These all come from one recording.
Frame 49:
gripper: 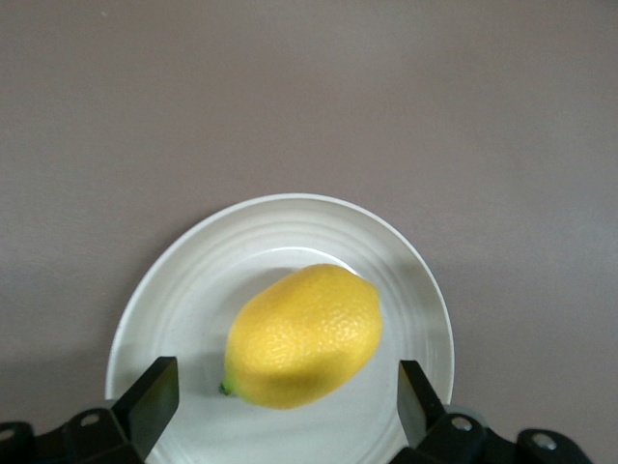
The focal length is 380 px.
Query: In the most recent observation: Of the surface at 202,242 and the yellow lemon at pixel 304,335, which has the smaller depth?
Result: The yellow lemon at pixel 304,335.
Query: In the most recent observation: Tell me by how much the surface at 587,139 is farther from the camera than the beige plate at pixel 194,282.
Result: 13.4 centimetres.
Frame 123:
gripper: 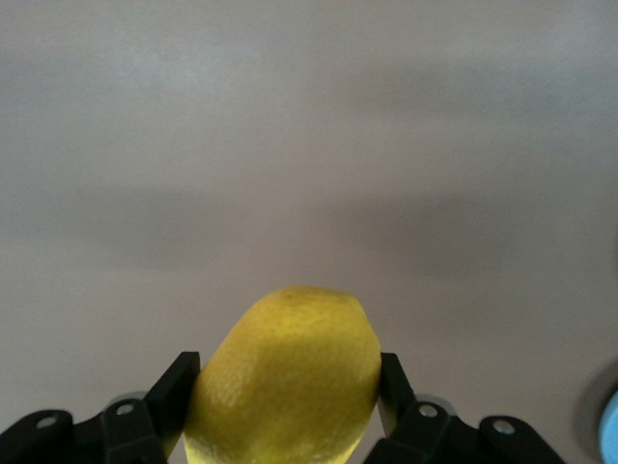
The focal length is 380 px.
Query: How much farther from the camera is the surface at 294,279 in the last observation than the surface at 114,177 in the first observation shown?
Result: 14.5 centimetres.
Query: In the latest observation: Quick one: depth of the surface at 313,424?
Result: 11.5 centimetres.
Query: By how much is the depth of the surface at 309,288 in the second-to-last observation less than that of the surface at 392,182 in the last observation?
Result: 13.8 centimetres.
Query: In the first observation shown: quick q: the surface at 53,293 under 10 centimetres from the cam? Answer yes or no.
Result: No.
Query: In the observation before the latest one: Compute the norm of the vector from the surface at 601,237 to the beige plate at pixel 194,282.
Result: 34.5 centimetres.
